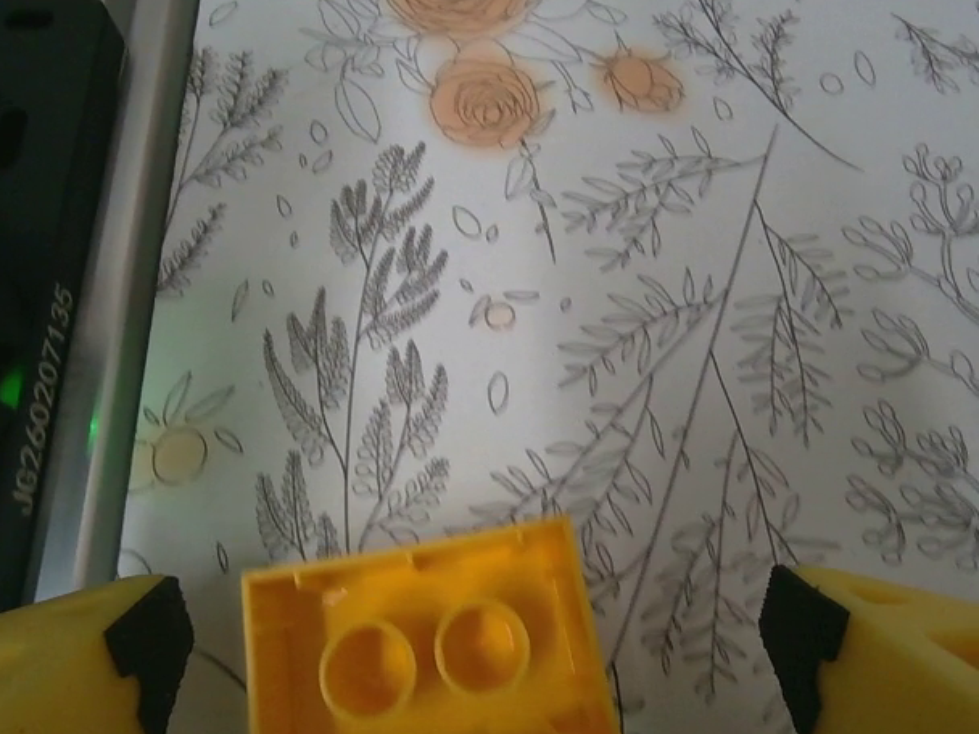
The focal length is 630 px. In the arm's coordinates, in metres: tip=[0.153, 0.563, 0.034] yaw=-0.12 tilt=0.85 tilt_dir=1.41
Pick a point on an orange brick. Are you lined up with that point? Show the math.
Orange brick: at (432, 652)
Spot straight below the gripper: (476, 601)
Offset right in the image ≈ -0.006 m
Offset up in the image ≈ -0.007 m
Image right, in the arm's axes = (cos(yaw), sin(yaw)) = (cos(-0.12), sin(-0.12)) = (0.993, -0.120)
Image up, in the arm's axes = (-sin(yaw), cos(yaw)) = (0.120, 0.993)
Move = offset right * image right + offset up * image up = -0.006 * (0.993, -0.120) + (-0.007) * (0.120, 0.993) = (-0.007, -0.006) m
Target = tip + move = (0.153, 0.563) + (-0.007, -0.006) = (0.146, 0.557) m
Distance to move = sqrt((-0.007)^2 + (-0.006)^2) = 0.009 m
Lined up (within 0.02 m)? 0.009 < 0.02, so yes
